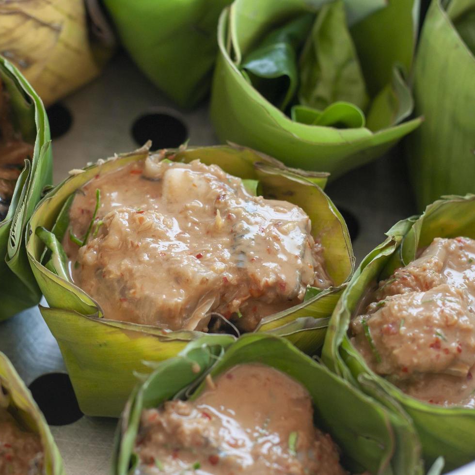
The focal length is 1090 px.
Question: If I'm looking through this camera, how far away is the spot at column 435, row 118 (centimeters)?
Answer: 39.5 centimeters

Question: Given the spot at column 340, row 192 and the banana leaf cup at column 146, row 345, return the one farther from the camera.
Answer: the spot at column 340, row 192

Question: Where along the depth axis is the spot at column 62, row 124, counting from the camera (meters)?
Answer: 0.445 meters

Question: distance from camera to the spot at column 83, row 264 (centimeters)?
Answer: 33.2 centimeters

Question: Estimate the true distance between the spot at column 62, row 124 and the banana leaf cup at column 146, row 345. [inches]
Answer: 6.1 inches

